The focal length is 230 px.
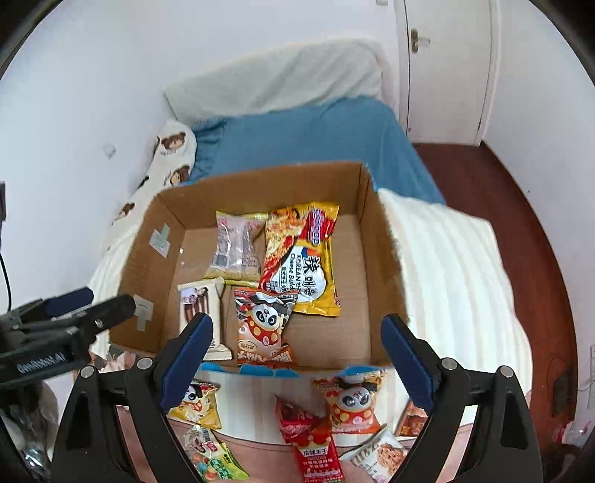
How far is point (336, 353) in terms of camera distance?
285 mm

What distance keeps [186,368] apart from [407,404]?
0.305 m

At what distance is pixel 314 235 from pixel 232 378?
24.9cm

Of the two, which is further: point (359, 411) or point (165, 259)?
point (165, 259)

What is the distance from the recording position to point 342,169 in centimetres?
31.8

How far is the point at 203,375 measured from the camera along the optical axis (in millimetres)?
303

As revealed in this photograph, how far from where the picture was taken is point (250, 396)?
28.0cm

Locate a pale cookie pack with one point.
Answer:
(379, 459)

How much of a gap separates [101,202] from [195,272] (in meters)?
1.057

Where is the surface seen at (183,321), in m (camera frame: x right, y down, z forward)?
(-0.163, 0.108, 0.312)

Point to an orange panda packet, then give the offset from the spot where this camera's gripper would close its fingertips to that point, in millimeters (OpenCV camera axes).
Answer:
(350, 399), offset (75, 153, 110)

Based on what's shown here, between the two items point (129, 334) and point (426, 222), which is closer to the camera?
point (129, 334)

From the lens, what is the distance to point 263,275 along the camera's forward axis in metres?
0.331

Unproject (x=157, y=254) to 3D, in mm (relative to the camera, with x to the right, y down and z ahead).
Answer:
(-240, 7, 366)

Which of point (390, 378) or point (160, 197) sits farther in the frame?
point (160, 197)

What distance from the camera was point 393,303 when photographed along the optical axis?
8.98 inches

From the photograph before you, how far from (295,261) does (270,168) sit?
0.143 meters

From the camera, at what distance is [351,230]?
372mm

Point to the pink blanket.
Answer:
[260, 451]

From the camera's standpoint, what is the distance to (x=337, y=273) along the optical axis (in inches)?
13.42
